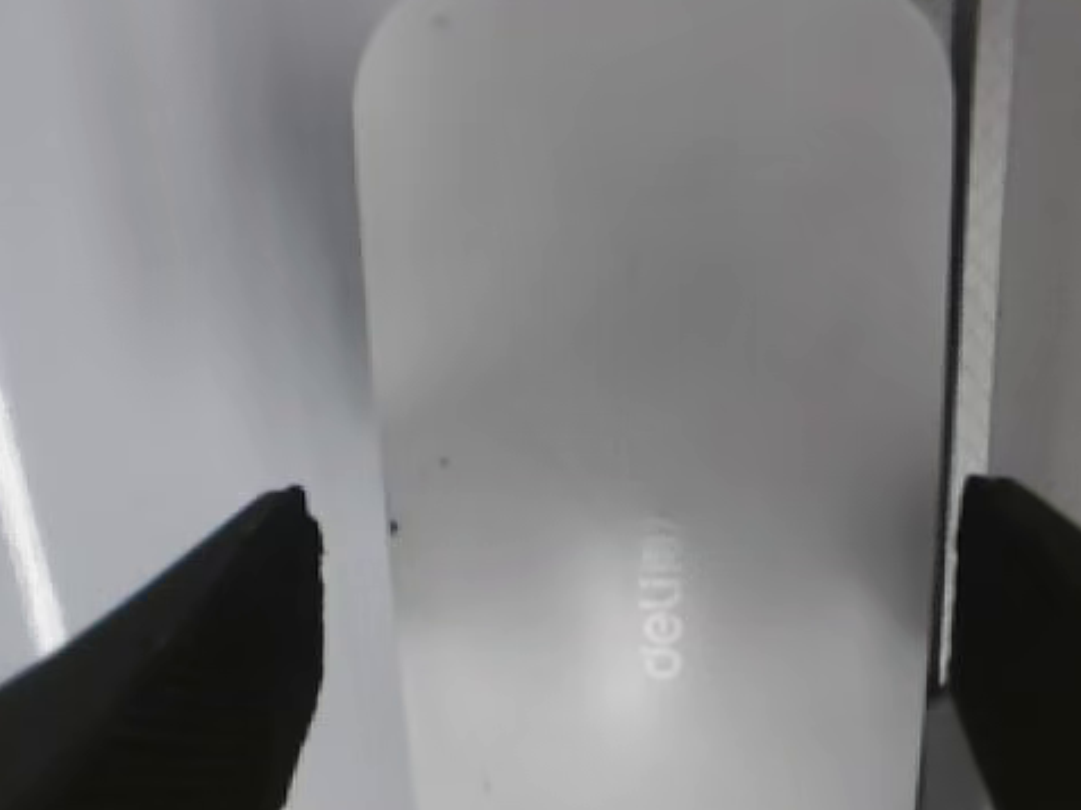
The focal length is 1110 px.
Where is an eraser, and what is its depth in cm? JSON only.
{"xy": [659, 411], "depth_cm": 12.2}
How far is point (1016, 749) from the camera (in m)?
0.102
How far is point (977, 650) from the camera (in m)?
0.111
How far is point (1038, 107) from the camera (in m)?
0.152
